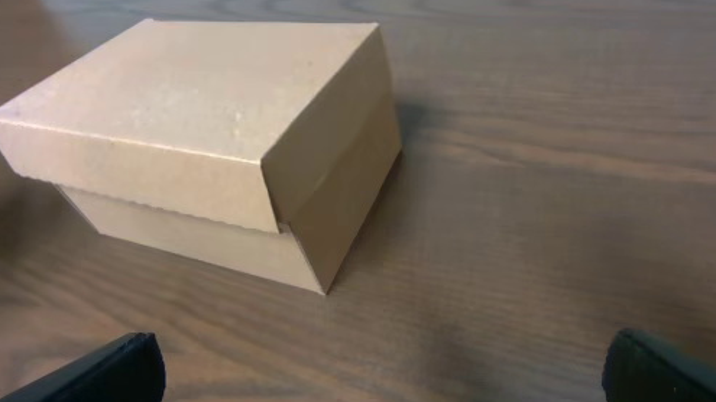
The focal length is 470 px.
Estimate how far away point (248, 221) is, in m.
0.220
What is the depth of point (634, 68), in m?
0.370
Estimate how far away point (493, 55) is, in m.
0.418
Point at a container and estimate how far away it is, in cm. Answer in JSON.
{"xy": [195, 125], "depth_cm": 22.3}
